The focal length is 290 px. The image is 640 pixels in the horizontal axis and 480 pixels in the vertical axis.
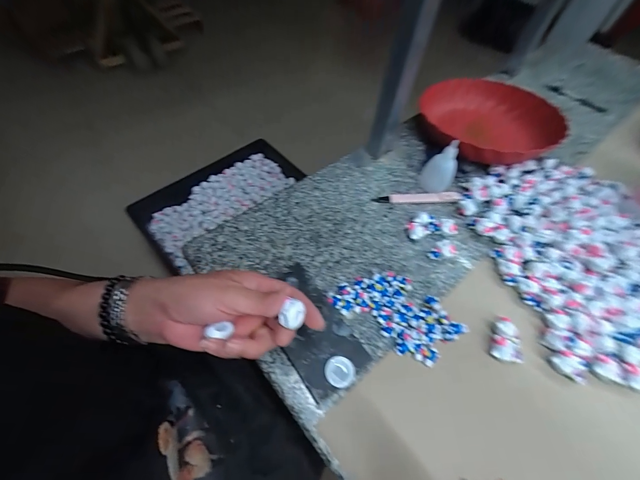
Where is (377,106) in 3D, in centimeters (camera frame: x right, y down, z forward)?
(9.7, -22.8, 49.1)

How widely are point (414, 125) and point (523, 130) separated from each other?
222mm

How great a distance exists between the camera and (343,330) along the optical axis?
333 millimetres

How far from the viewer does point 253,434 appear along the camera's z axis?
1.298ft

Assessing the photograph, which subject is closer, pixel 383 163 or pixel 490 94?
pixel 383 163

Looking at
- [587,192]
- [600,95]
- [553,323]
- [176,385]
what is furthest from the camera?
[600,95]

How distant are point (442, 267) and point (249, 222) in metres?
0.285

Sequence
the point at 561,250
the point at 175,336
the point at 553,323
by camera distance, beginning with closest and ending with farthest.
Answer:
1. the point at 175,336
2. the point at 553,323
3. the point at 561,250

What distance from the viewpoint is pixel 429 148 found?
0.549m

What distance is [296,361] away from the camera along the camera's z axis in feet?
1.035

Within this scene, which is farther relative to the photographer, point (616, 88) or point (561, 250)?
point (616, 88)

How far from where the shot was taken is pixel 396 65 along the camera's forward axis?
412 mm

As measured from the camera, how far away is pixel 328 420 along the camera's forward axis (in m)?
0.331

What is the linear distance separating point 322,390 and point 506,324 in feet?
0.773

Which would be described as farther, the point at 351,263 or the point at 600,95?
the point at 600,95

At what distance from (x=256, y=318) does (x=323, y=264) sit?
145 millimetres

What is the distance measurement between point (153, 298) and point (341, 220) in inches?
10.64

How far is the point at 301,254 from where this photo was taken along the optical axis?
40.4 cm

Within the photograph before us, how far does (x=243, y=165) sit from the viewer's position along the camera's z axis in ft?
2.924

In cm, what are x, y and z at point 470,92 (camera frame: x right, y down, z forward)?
(31.0, -30.5, 59.6)

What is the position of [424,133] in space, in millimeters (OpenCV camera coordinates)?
(198, -201, 547)

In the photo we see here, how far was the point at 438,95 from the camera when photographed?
1.935 feet

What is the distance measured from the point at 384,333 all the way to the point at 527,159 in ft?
1.329
